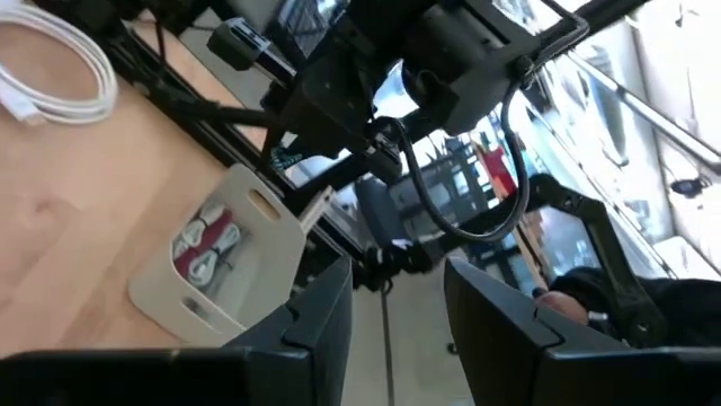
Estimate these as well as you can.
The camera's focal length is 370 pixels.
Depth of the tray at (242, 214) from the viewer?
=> Around 49.0 cm.
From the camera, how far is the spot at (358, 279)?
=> Looks like 75.9 cm.
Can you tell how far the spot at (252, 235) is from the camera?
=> 51.2 cm.
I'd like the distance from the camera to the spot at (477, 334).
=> It's 8.2 cm away.
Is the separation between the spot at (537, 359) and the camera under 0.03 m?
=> No
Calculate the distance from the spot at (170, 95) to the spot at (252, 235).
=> Estimated: 22.4 cm.
